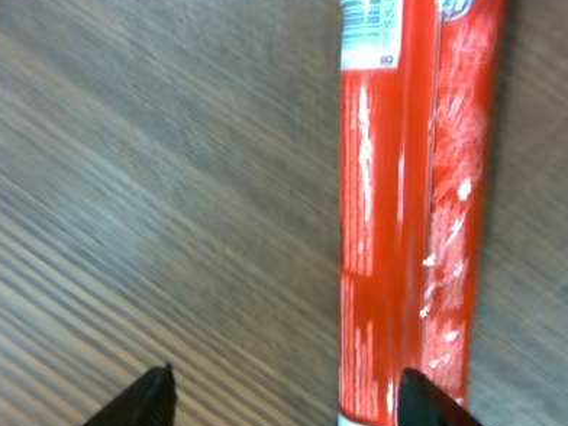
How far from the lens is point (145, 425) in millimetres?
76

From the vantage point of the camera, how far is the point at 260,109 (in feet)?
0.358

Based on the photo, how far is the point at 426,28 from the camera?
86 mm

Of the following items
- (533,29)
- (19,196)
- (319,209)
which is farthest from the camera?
(19,196)

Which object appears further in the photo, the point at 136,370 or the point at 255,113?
the point at 136,370

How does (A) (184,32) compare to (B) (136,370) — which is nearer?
(A) (184,32)

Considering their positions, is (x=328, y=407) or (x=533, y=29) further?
(x=328, y=407)

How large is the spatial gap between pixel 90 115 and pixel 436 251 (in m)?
0.092

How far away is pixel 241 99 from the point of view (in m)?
0.110

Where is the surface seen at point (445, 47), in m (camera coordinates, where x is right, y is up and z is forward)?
(0.030, 0.031, 0.086)

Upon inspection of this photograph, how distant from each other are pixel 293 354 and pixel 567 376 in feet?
0.214

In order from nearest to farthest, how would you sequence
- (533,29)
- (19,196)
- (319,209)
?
(533,29), (319,209), (19,196)

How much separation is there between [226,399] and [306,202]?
64 millimetres

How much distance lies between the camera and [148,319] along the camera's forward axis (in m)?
0.135

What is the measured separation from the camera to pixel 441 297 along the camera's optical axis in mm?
99

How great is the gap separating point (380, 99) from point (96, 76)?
0.237ft

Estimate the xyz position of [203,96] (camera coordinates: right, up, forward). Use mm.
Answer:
(-19, 28, 112)

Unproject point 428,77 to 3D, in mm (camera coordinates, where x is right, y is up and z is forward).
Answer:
(27, 25, 88)

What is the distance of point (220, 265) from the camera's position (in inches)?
4.86

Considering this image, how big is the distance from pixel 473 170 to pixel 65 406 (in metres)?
0.145

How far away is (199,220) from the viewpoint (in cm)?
12.2

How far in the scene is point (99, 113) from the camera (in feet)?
0.397

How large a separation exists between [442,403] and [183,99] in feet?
0.281
